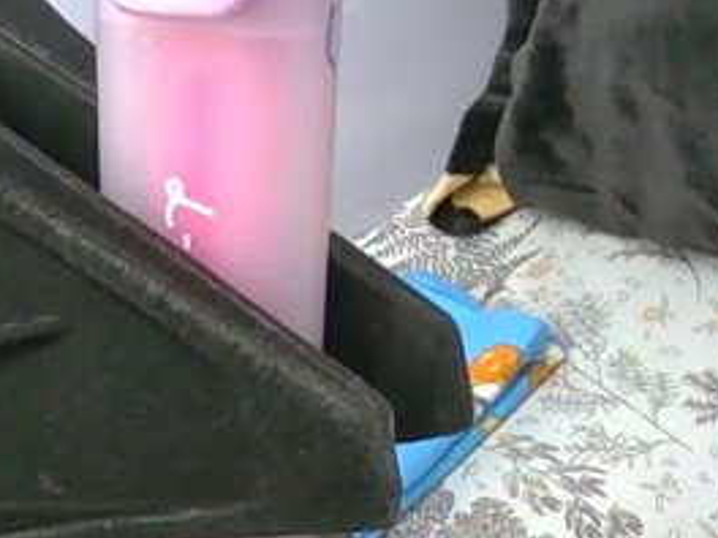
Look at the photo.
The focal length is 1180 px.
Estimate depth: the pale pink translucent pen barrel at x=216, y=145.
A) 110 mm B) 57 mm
A)

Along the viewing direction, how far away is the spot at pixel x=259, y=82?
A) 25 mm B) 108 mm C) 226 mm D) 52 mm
B)

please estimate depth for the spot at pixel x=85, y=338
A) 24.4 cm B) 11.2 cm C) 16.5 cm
B)

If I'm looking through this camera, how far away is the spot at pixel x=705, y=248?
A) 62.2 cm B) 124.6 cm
A)

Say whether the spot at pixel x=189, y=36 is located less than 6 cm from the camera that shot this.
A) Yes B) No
B)

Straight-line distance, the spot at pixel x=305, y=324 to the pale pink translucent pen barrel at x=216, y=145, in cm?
2.1 cm

